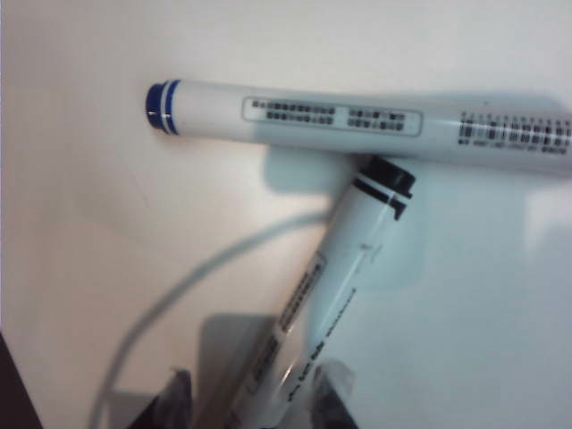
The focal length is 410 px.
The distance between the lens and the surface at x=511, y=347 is 11.5 centimetres.
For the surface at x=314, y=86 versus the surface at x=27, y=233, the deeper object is the surface at x=27, y=233.
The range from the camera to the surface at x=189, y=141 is 12.5 centimetres.
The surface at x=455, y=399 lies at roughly 11.9 centimetres from the camera.
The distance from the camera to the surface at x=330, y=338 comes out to 12.3 centimetres.
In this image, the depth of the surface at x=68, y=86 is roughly 13.0 centimetres.
